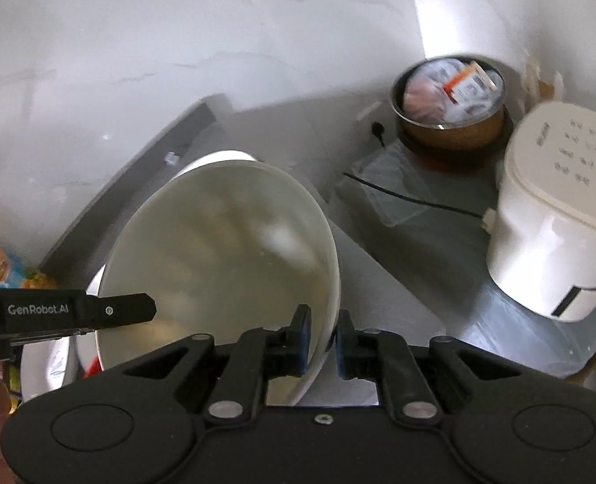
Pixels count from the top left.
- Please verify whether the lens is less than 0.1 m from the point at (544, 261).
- no
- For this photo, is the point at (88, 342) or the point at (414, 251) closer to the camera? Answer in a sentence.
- The nearer one is the point at (88, 342).
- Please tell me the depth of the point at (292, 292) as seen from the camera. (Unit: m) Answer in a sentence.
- It's roughly 0.186 m from the lens.
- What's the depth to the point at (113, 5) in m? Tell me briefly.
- Around 0.336 m.
